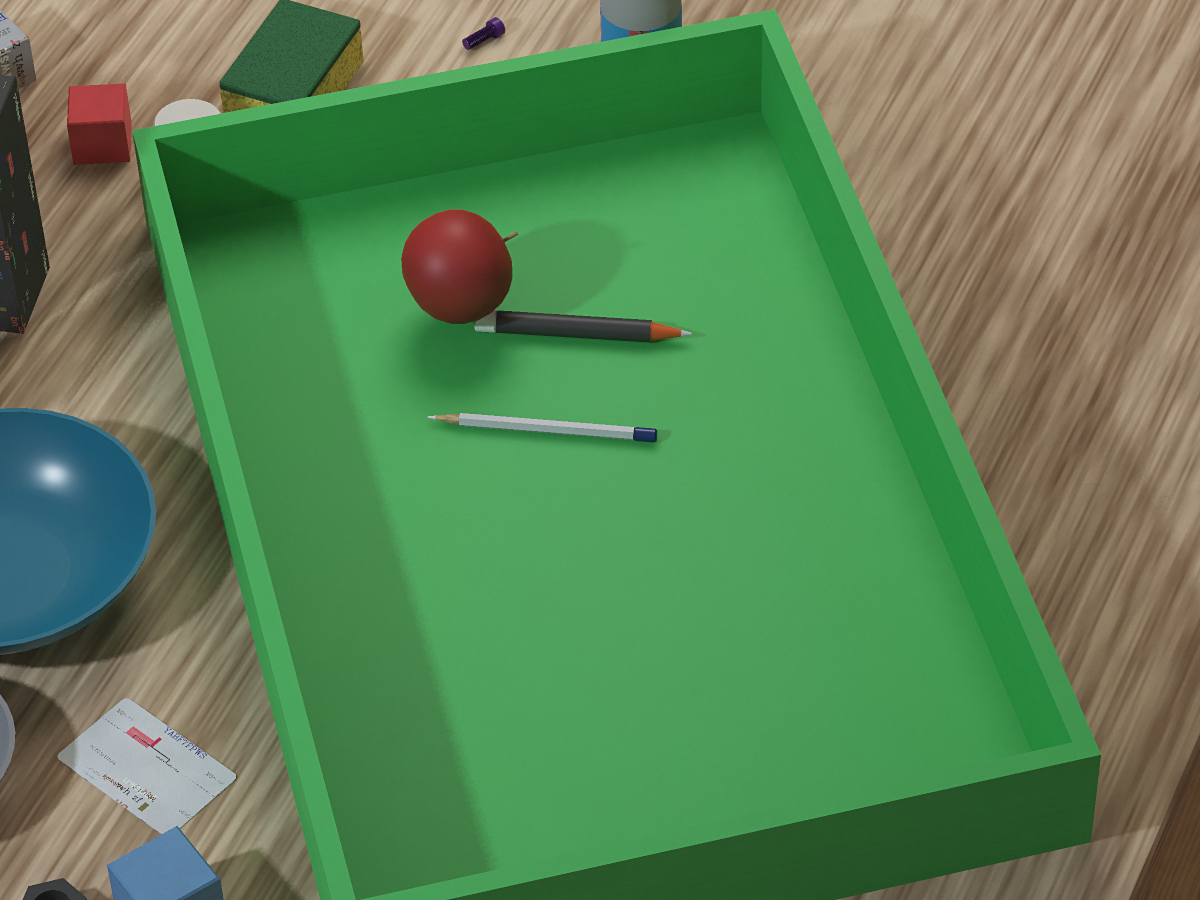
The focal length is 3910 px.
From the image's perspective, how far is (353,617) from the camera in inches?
85.53

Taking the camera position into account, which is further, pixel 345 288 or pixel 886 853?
pixel 345 288

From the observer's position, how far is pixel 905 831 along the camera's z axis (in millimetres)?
2011

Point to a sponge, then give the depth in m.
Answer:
[293, 57], 2.438 m

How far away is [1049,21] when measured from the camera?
2499 millimetres

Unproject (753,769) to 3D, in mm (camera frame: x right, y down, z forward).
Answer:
(82, 171, 2095)

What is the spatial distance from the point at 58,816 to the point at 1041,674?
52.8 cm

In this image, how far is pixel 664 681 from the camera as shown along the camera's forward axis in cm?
213.7

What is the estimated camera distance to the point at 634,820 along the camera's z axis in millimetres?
2073

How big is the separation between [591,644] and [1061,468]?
298 mm

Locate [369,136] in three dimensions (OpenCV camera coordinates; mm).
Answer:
(-140, -190, 2375)

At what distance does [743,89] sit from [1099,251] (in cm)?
24.6

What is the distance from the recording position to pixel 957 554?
2.173 meters

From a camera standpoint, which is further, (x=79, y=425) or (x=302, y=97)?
(x=302, y=97)

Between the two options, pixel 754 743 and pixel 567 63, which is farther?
pixel 567 63

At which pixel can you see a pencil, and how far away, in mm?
(550,427), 2257 mm

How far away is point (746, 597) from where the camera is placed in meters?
2.176

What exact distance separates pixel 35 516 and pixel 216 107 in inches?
13.97

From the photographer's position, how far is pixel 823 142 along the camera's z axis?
2.318 meters
